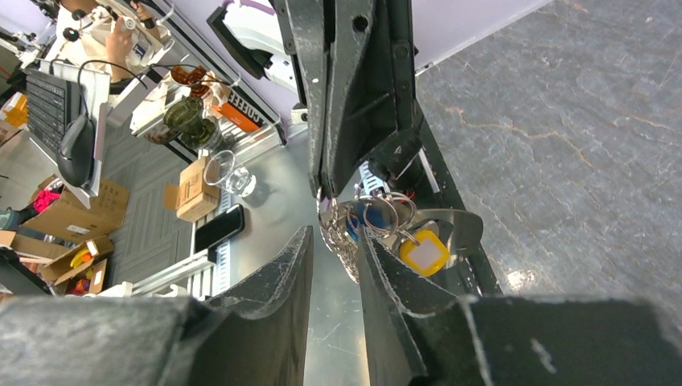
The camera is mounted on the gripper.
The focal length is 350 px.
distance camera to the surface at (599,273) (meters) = 0.43
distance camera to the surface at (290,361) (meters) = 0.07
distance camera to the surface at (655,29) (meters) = 0.54
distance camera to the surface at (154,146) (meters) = 2.98
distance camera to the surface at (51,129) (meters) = 0.58
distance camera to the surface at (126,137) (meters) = 3.39
